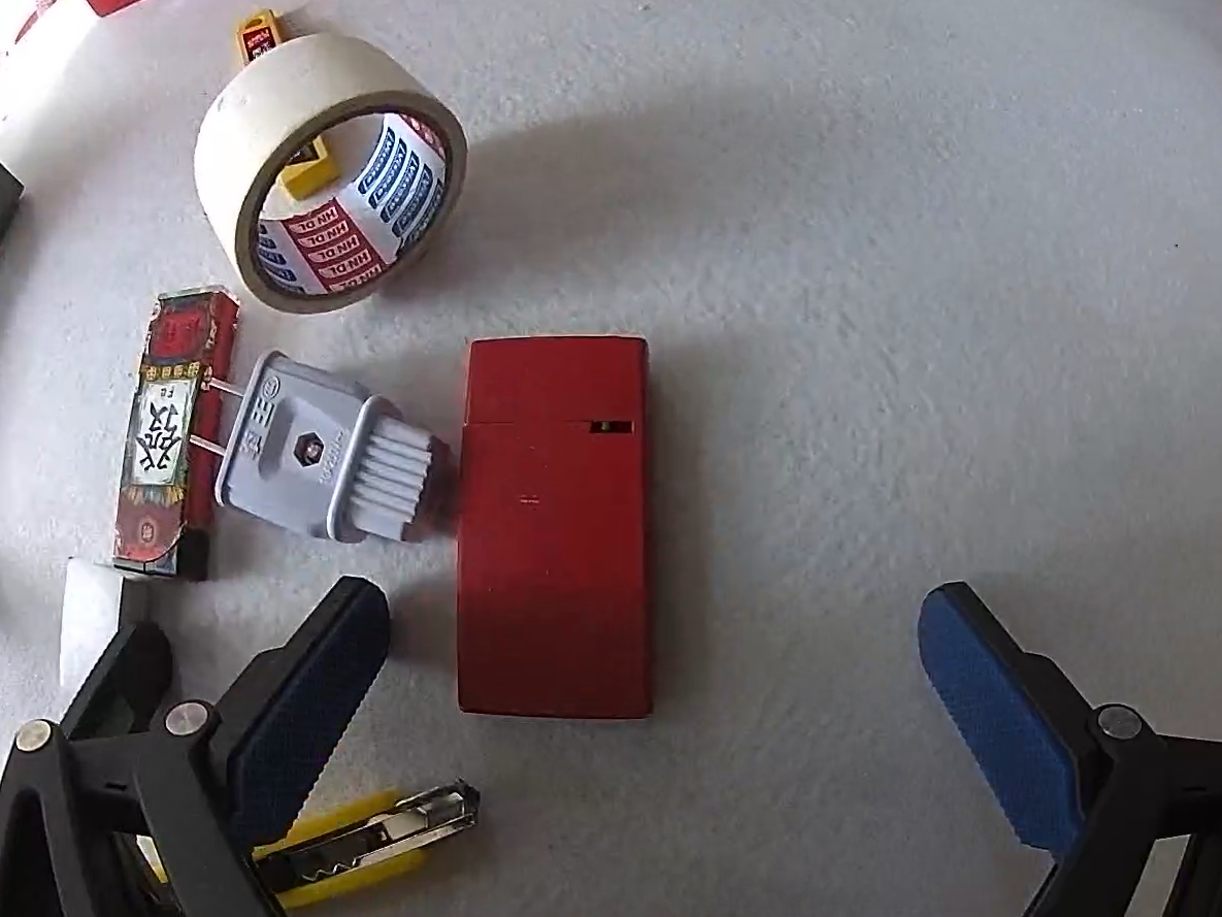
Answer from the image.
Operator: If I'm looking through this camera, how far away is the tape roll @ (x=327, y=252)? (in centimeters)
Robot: approx. 12.6 centimeters
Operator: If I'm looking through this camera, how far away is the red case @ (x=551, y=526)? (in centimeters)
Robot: approx. 10.5 centimeters
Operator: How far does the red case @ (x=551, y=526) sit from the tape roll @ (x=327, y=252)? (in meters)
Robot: approx. 0.081 meters
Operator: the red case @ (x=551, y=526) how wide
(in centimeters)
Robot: approx. 3.2 centimeters
